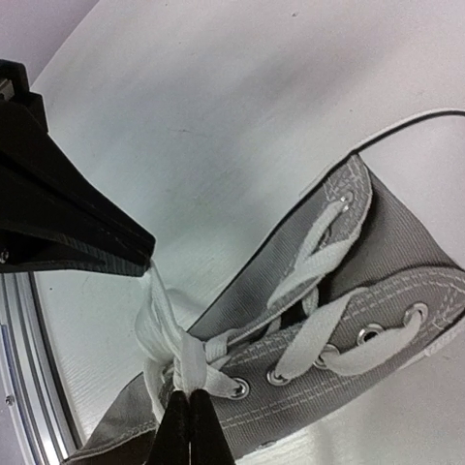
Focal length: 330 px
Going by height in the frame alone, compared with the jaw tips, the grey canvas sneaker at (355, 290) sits higher.
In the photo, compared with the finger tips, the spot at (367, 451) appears lower.
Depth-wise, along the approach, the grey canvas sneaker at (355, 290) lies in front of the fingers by 0.7in.
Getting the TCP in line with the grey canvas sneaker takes 2.0in to the right and 1.1in up.
